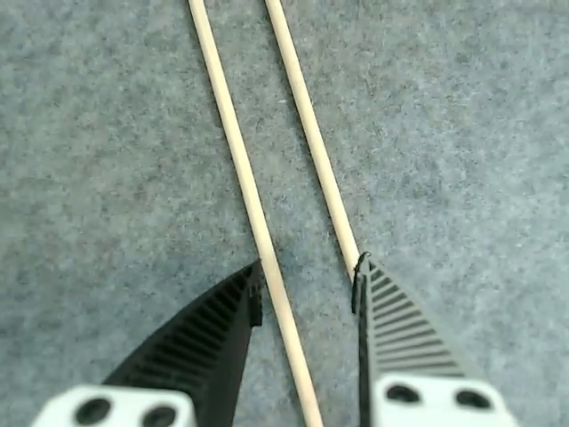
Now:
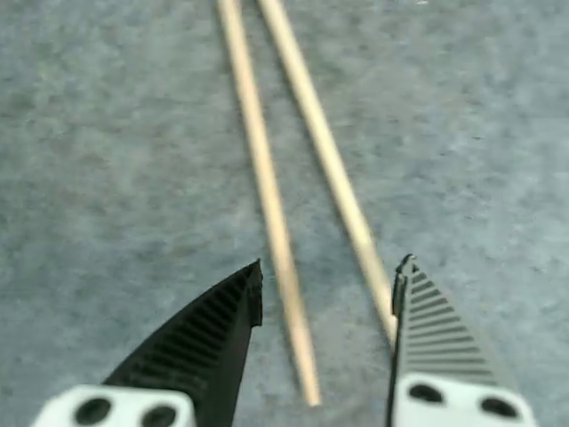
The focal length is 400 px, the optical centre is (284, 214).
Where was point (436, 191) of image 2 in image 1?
[294, 264]
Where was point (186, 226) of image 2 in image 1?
[54, 300]
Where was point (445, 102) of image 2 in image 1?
[301, 185]
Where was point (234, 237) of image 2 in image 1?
[101, 311]
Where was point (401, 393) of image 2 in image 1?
on the gripper
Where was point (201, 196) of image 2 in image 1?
[71, 270]
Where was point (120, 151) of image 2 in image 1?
out of view
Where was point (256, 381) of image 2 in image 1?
out of view
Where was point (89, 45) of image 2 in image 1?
out of view
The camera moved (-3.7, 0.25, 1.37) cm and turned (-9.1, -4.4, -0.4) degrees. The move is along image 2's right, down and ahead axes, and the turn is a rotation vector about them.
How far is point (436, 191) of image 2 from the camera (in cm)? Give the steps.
Same point in image 1: (294, 264)
Lens distortion: small
Without the rotation = (294, 264) rotated by (9.1, 4.4, 0.4) degrees = (325, 200)
Shift in x = 325 − 436 = -111 px
Pixels from centre = 325 − 284 = 41 px
Depth = (focal length × move right − pixels from centre × move ahead) ÷ shift = (400 × (-3.7) − 41 × 1.37) ÷ (-111) = (-1480 − 56.17) ÷ (-111) = -1536.17 ÷ (-111) = 13.8 cm
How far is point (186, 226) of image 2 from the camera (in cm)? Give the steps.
Same point in image 1: (54, 300)
Lens distortion: small
Without the rotation = (54, 300) rotated by (9.1, 4.4, 0.4) degrees = (97, 232)
Shift in x = 97 − 186 = -89 px
Pixels from centre = 97 − 284 = -187 px
Depth = (focal length × move right − pixels from centre × move ahead) ÷ shift = (400 × (-3.7) − (-187) × 1.37) ÷ (-89) = (-1480 − (-256.19)) ÷ (-89) = -1223.81 ÷ (-89) = 13.8 cm
